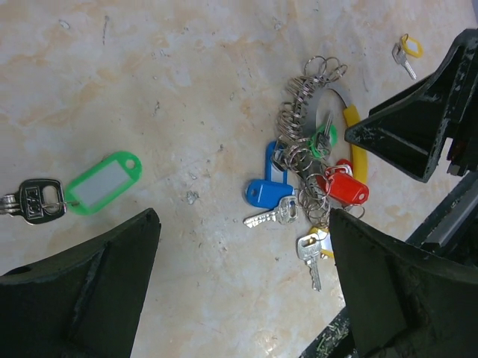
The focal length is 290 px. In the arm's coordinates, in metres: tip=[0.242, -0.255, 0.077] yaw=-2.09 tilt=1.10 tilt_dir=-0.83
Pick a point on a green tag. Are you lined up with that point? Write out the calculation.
Green tag: pixel (108, 179)
Going straight down, the gripper lands at: (198, 218)
Offset right in the picture: about -0.060 m
Offset up in the picture: about 0.023 m
Picture right, in the arm's axes = (cos(yaw), sin(yaw)) = (cos(-2.09), sin(-2.09)) = (-0.496, -0.868)
Picture up, in the arm's axes = (-sin(yaw), cos(yaw)) = (0.868, -0.496)
Move = offset right * picture right + offset up * picture up = -0.060 * (-0.496, -0.868) + 0.023 * (0.868, -0.496) = (0.050, 0.041) m
Target = tip + move = (0.242, -0.255) + (0.050, 0.041) = (0.292, -0.214) m
Distance to move = sqrt(0.050^2 + 0.041^2) = 0.065 m
Lined up (within 0.02 m)? 0.065 >= 0.02, so no
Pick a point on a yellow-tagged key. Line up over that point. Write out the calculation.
Yellow-tagged key: pixel (411, 45)
Going straight down, the gripper lands at: (198, 218)
Offset right in the picture: about 0.278 m
Offset up in the picture: about 0.220 m
Picture right, in the arm's axes = (cos(yaw), sin(yaw)) = (cos(-2.09), sin(-2.09)) = (-0.496, -0.868)
Picture up, in the arm's axes = (-sin(yaw), cos(yaw)) = (0.868, -0.496)
Move = offset right * picture right + offset up * picture up = 0.278 * (-0.496, -0.868) + 0.220 * (0.868, -0.496) = (0.053, -0.350) m
Target = tip + move = (0.242, -0.255) + (0.053, -0.350) = (0.295, -0.605) m
Distance to move = sqrt(0.053^2 + (-0.350)^2) = 0.354 m
Lined up before moving (within 0.02 m)? 0.354 >= 0.02, so no
